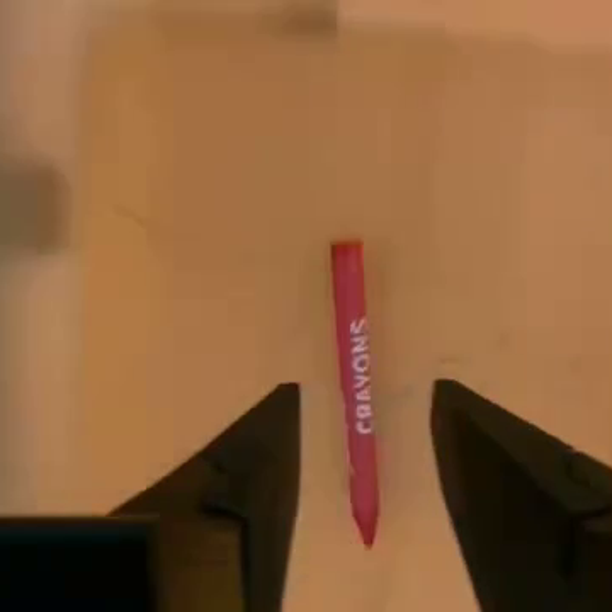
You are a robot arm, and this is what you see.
If we only count the gripper's forward direction, how far is the red crayon from the fingertips? No need to be exact. 1 inch
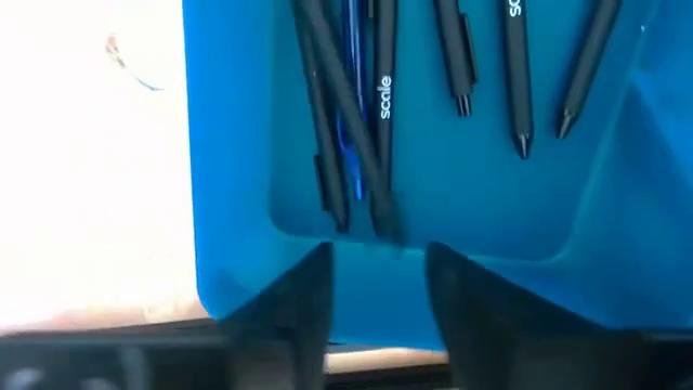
If we only count the gripper's forward direction, how far is the dark blue bin at (239, 163) from the fingertips? No need to be exact. 2 inches
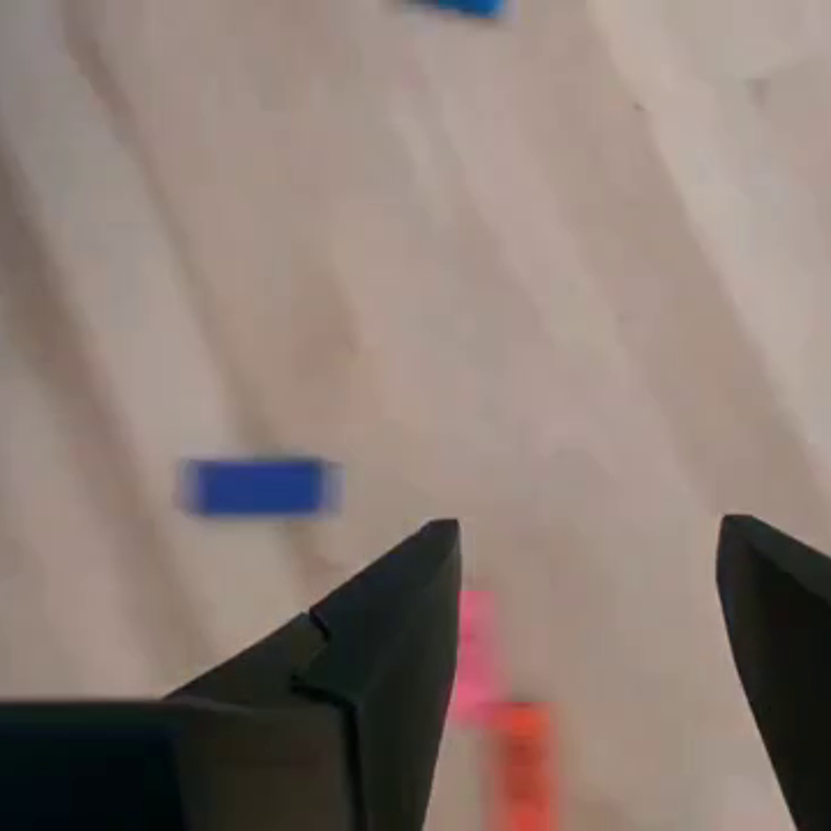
If we only count the gripper's forward direction, how far is the red eraser at (518, 762) from the fingertips? No need to be exact. 4 inches
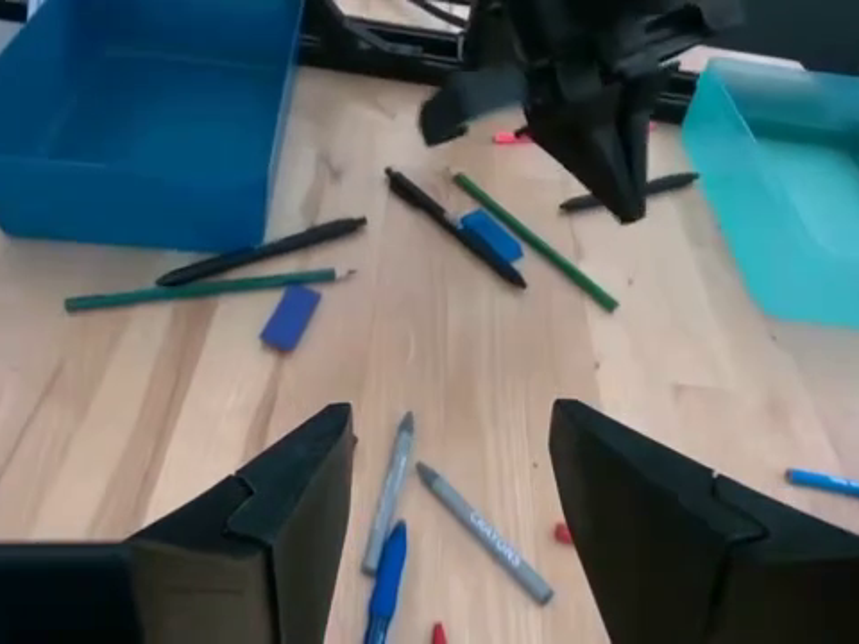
If we only count the gripper's forward direction, how far is the green pencil from the fingertips? No need to be exact. 10 inches
